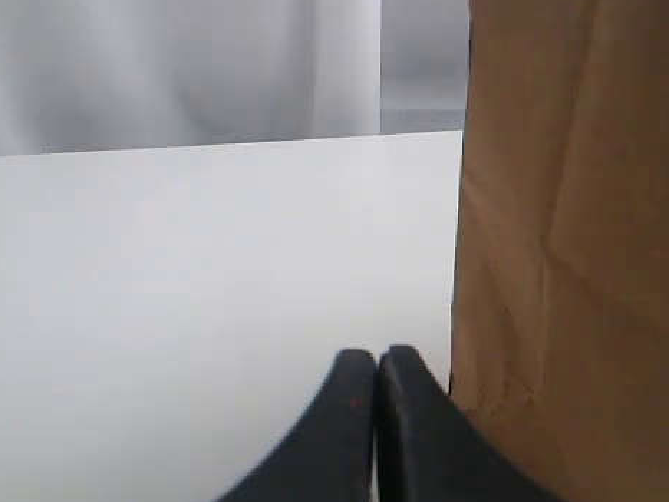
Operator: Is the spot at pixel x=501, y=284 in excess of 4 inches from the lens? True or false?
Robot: True
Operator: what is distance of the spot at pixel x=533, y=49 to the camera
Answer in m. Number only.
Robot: 0.204
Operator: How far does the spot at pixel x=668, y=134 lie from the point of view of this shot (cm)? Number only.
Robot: 16.5
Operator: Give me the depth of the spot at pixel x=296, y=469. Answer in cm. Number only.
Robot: 7.8
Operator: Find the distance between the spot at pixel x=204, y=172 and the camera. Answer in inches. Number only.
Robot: 23.4
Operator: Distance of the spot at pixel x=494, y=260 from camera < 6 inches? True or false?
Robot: False
